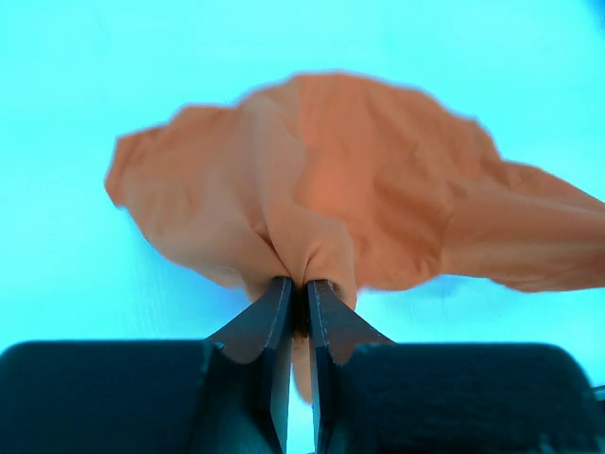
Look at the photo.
> Can you see the cloth? Reply YES or NO.
YES
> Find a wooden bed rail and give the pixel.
I can't find the wooden bed rail in this picture.
> Is the spot at pixel (341, 26) farther from the camera than the spot at pixel (95, 312), or is it the other way around?
The spot at pixel (341, 26) is further away.
